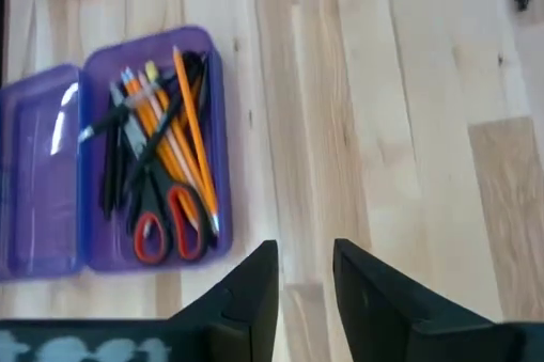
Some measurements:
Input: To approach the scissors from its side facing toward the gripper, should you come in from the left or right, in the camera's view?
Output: right
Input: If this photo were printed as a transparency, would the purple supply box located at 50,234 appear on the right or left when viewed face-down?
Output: right
